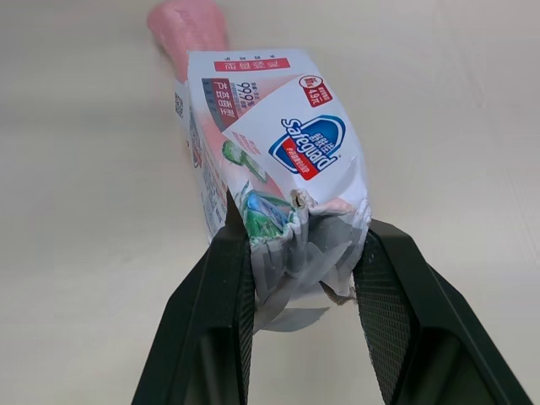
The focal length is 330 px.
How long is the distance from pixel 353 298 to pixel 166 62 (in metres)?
0.162

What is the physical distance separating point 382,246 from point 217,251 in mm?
36

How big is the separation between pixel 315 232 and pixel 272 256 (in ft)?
0.041

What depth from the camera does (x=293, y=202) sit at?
0.080 metres

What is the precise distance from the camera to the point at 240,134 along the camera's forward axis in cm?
10.4

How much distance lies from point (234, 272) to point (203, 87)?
81 millimetres

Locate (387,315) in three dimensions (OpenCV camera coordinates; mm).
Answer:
(24, 23, 68)

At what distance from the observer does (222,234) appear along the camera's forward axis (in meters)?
0.075

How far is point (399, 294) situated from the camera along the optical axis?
0.209ft

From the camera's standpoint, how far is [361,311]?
8.3 cm

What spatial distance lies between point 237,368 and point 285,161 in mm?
53

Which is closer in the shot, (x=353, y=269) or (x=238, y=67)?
(x=353, y=269)

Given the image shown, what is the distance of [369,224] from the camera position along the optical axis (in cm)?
7.9

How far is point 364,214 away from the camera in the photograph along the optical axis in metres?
0.077

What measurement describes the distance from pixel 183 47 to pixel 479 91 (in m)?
0.196

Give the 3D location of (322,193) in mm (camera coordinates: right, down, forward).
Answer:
(13, -3, 81)

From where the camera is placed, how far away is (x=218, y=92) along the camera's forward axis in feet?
0.386

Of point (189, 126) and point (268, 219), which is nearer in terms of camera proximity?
point (268, 219)

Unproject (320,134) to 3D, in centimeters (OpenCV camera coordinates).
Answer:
(1.4, -2.1, 9.8)

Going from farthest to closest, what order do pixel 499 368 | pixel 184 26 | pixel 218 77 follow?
pixel 184 26 > pixel 218 77 > pixel 499 368

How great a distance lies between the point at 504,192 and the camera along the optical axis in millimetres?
189

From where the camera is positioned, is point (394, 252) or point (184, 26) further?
point (184, 26)

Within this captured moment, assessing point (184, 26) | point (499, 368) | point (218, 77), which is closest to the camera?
point (499, 368)
